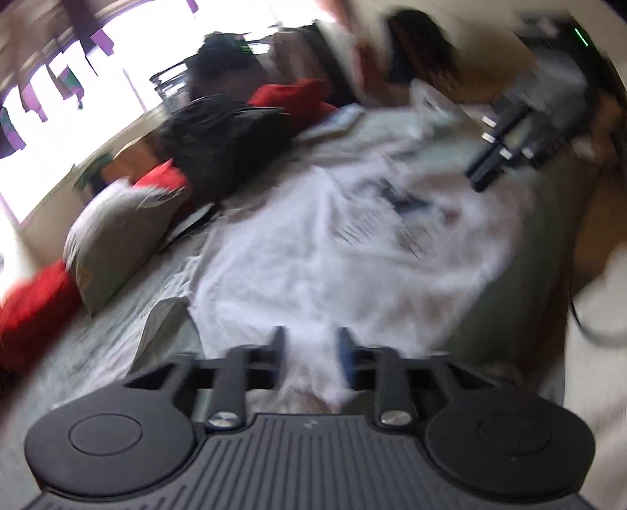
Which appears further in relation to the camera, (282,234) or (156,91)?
(156,91)

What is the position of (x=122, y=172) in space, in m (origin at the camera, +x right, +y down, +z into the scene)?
(-1.211, -0.598, 1.544)

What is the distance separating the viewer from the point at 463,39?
109.8 cm

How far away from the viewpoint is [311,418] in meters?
0.062

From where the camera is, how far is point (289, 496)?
39mm

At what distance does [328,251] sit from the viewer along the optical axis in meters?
0.372

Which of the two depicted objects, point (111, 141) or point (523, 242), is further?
point (111, 141)

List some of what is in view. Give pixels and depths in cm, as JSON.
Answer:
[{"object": "white T-shirt", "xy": [353, 255], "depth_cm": 34.7}, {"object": "green bedcover", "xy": [510, 298], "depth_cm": 24.0}, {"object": "grey pillow", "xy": [118, 232], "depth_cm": 68.4}, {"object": "black backpack", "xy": [223, 145], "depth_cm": 69.3}]

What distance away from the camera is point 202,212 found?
0.773 metres

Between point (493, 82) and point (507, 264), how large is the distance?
4.666 ft

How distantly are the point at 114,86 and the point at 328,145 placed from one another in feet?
7.690

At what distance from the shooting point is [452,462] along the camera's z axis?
0.044m

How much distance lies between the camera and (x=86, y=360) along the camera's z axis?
0.461m

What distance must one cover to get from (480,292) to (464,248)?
0.061 metres

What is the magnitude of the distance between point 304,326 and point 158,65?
2784mm

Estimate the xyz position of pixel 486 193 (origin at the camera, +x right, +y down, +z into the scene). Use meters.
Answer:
(0.237, -0.096, 0.333)

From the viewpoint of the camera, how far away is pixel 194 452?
0.049 meters

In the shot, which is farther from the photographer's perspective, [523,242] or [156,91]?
[156,91]
